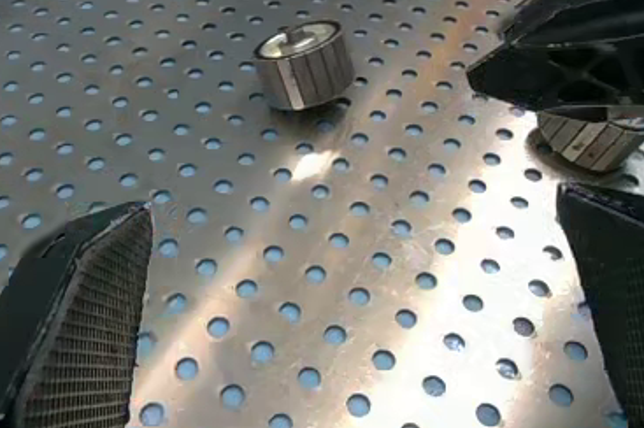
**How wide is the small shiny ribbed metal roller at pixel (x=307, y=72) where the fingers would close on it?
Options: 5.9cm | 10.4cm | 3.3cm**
3.3cm

